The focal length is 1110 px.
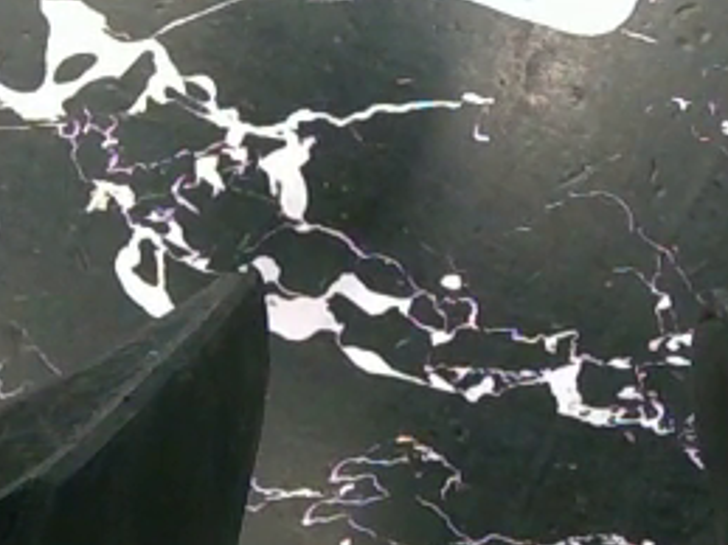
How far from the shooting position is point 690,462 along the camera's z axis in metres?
0.276

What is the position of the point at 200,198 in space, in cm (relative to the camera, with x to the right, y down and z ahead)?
(-3.5, -1.7, 24.6)

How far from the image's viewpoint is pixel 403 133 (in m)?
0.243

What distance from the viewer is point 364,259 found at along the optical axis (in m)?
0.253

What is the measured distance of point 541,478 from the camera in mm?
275

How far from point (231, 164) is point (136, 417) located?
0.148 meters

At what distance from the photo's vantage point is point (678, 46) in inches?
9.39

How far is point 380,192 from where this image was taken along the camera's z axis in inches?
9.74

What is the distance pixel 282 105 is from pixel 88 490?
159 mm

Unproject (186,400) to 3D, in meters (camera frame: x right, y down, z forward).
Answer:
(-0.017, 0.013, 0.115)

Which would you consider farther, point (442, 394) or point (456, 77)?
point (442, 394)

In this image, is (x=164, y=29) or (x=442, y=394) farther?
(x=442, y=394)

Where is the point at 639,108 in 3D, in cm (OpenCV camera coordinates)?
(6.2, -3.7, 24.3)

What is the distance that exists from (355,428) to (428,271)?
0.043 metres

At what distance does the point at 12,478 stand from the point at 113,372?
1.09 inches

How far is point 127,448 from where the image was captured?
0.322 feet

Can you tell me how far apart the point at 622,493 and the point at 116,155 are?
0.147 m

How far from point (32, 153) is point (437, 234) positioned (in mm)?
89

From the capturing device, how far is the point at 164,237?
249 mm

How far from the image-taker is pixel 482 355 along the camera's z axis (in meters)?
0.263
